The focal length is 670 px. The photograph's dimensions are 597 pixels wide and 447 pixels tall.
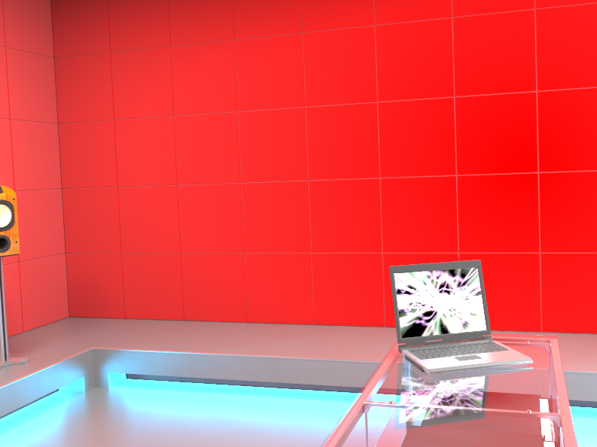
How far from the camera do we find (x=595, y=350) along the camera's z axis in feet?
12.1

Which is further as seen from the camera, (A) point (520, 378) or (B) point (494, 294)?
(B) point (494, 294)

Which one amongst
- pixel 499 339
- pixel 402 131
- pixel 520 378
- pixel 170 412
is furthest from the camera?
pixel 402 131

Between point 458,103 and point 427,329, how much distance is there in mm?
2314

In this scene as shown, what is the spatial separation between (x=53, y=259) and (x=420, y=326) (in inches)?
144

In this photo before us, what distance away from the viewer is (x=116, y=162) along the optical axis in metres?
5.04

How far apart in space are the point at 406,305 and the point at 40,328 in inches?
138

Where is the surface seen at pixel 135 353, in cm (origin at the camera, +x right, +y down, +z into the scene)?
(-100, 80, 418)

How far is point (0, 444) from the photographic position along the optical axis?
3.44m

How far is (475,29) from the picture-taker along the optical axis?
412cm

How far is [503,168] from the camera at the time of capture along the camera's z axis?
414cm

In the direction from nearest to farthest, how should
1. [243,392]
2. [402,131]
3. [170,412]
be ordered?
[170,412]
[243,392]
[402,131]

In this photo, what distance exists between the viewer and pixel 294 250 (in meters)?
4.64

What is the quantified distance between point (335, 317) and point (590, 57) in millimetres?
2314

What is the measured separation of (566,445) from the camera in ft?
4.75

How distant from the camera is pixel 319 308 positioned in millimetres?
4612

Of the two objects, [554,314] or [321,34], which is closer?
[554,314]

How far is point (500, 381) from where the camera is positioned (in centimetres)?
189

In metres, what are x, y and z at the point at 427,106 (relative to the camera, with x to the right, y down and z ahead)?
(0.83, -0.75, 4.26)

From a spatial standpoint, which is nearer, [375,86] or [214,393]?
[214,393]

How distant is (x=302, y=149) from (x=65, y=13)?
2.15m

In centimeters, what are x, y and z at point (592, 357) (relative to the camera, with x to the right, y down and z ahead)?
(159, 72, 357)

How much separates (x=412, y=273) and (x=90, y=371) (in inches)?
107
